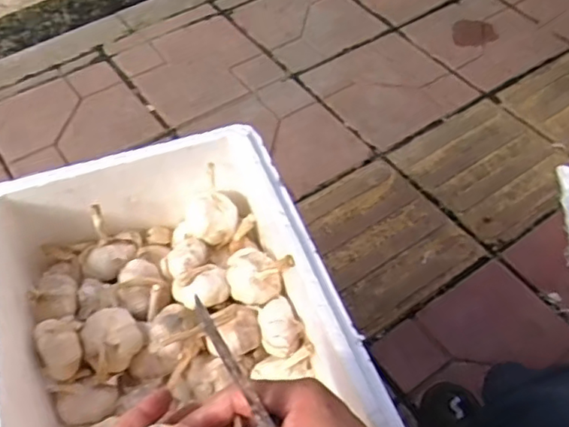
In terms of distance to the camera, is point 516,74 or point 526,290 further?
point 516,74

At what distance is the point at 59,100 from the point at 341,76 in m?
0.63

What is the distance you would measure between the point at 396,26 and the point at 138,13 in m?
0.66

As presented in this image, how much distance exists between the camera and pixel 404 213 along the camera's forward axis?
1095mm

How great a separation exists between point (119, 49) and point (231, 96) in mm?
325

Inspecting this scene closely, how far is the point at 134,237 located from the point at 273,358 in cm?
21.1

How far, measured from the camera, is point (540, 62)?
139.5 centimetres

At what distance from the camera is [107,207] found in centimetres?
64.3

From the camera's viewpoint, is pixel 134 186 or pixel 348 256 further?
pixel 348 256

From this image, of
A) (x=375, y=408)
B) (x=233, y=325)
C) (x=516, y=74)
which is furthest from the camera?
(x=516, y=74)

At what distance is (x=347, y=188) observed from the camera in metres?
1.14

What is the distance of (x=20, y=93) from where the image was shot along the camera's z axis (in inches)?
52.47

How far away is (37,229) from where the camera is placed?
2.042 feet

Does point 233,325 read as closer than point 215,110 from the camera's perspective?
Yes

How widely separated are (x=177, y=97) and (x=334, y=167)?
39.5 cm

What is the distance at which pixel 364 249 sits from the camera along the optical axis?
104.3 cm

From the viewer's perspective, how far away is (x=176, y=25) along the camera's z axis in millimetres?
1477

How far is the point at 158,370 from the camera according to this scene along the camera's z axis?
59.5cm

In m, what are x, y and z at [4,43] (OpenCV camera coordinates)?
(-0.707, -0.430, 1.543)

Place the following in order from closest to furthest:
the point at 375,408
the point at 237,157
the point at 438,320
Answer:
the point at 375,408 → the point at 237,157 → the point at 438,320

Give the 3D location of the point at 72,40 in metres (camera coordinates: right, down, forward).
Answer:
(-0.512, -0.419, 1.463)

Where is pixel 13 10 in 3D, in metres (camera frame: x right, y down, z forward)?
(-0.724, -0.543, 1.631)

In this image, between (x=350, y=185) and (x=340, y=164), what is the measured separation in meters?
0.06
